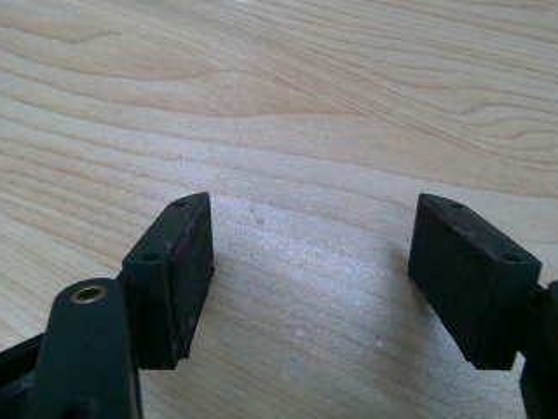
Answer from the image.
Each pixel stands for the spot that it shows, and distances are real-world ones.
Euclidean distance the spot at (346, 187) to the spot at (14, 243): 10.1 cm
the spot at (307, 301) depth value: 10.3 cm
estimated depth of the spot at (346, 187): 12.1 cm
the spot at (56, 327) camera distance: 5.6 cm
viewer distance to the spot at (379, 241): 11.2 cm
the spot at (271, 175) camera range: 12.3 cm
